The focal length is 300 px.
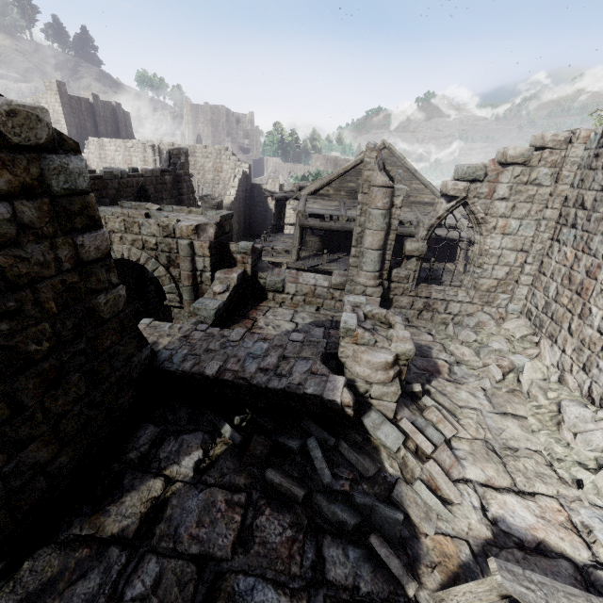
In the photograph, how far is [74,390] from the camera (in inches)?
169

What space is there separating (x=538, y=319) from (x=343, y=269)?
28.1 ft

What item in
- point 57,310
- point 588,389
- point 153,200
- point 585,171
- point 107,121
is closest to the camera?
point 57,310

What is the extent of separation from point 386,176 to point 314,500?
8307 mm

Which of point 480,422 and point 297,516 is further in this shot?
point 480,422

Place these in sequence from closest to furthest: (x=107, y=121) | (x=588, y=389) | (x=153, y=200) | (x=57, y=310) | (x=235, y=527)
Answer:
(x=57, y=310) < (x=235, y=527) < (x=588, y=389) < (x=153, y=200) < (x=107, y=121)

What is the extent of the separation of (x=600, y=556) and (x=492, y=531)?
141cm

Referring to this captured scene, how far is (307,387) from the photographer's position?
16.3 feet

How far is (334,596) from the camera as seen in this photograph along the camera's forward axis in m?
3.55

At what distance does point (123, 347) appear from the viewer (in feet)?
17.0

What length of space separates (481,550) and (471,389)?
12.6 ft

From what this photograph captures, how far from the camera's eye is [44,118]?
3350mm

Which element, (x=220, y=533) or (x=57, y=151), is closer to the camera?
(x=57, y=151)

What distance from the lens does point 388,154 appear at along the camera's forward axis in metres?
16.4

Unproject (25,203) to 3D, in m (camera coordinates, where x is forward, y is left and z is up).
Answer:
(3.32, 3.03, 1.07)

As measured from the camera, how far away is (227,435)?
17.7ft

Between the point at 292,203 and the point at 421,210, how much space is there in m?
20.5

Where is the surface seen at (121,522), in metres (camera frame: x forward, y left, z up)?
(4.15, 2.48, -3.04)

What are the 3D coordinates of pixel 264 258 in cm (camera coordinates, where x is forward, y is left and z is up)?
(1619, 200, 230)

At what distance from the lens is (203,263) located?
32.6 ft

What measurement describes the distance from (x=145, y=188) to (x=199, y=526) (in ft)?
50.4

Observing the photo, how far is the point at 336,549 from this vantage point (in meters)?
4.00

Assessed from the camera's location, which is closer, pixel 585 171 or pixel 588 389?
pixel 588 389
